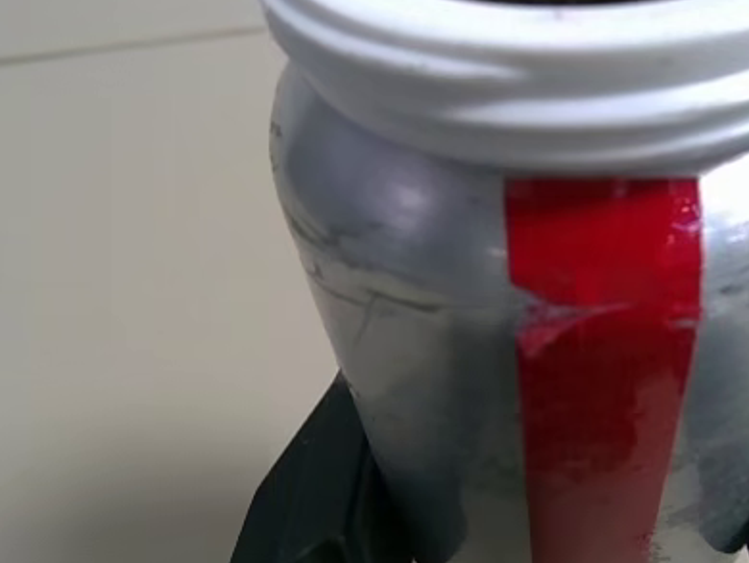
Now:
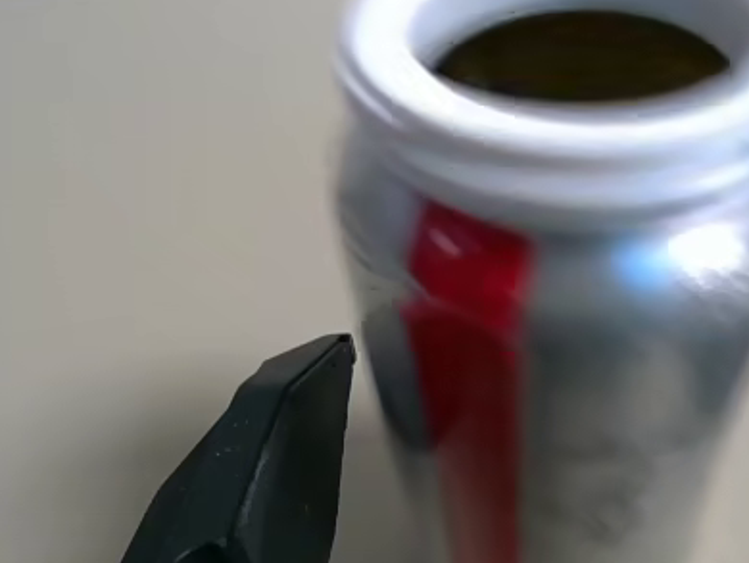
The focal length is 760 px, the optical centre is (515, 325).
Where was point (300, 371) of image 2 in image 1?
on the gripper
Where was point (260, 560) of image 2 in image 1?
on the gripper
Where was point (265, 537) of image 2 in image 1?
on the gripper
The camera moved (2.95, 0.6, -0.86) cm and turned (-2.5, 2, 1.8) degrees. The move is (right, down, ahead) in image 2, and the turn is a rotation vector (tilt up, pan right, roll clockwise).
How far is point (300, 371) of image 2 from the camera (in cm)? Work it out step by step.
Match in image 1: it moves with the camera, so can't triangulate
Depth ≈ 10.5 cm
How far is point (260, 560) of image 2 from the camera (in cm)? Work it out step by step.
Match in image 1: it moves with the camera, so can't triangulate
Depth ≈ 8.2 cm
